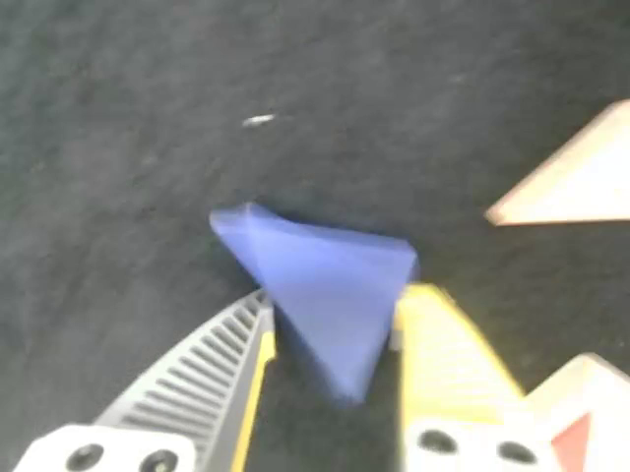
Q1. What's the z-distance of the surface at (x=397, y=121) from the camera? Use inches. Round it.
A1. Around 3 in.

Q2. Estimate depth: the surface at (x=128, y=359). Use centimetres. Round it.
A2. Around 12 cm.

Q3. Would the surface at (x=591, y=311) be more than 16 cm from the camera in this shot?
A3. No.

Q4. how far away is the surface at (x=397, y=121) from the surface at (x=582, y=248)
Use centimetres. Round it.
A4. Around 5 cm.

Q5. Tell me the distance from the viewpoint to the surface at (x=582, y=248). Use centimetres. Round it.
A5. Around 10 cm.

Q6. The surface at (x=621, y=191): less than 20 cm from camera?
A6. Yes.

